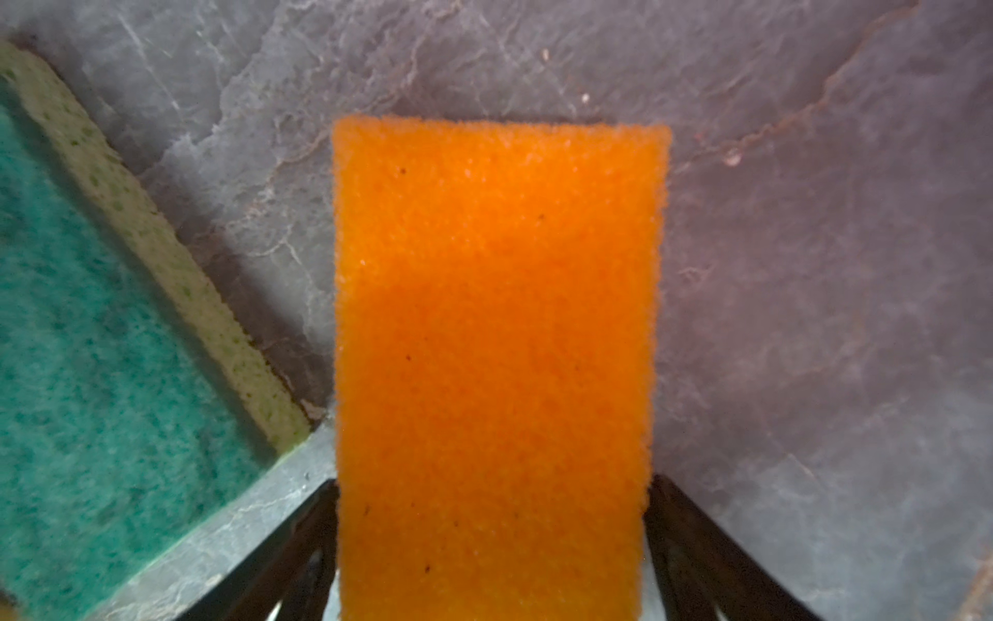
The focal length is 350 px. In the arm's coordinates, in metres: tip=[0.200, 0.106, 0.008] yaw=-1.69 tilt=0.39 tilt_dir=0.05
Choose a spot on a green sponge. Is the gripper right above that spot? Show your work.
Green sponge: at (150, 415)
Going straight down, the gripper lands at: (487, 495)
Error right in the picture ~ -0.072 m
Error up in the picture ~ 0.030 m
Picture right, in the arm's axes = (cos(yaw), sin(yaw)) = (cos(-1.69), sin(-1.69)) = (-0.119, -0.993)
Picture up, in the arm's axes = (-sin(yaw), cos(yaw)) = (0.993, -0.119)
Move = error right * picture right + error up * picture up = -0.072 * (-0.119, -0.993) + 0.030 * (0.993, -0.119) = (0.038, 0.068) m
Target = tip + move = (0.200, 0.106) + (0.038, 0.068) = (0.238, 0.174) m
Distance to move = sqrt(0.038**2 + 0.068**2) = 0.078 m
Lined up (within 0.02 m)? 0.078 >= 0.02, so no
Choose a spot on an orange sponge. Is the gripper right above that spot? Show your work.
Orange sponge: at (498, 240)
Going straight down, the gripper lands at: (487, 495)
Error right in the picture ~ 0.003 m
Error up in the picture ~ 0.066 m
Picture right, in the arm's axes = (cos(yaw), sin(yaw)) = (cos(-1.69), sin(-1.69)) = (-0.119, -0.993)
Picture up, in the arm's axes = (-sin(yaw), cos(yaw)) = (0.993, -0.119)
Move = error right * picture right + error up * picture up = 0.003 * (-0.119, -0.993) + 0.066 * (0.993, -0.119) = (0.065, -0.011) m
Target = tip + move = (0.200, 0.106) + (0.065, -0.011) = (0.265, 0.095) m
Distance to move = sqrt(0.065**2 + (-0.011)**2) = 0.066 m
Lined up (within 0.02 m)? 0.066 >= 0.02, so no
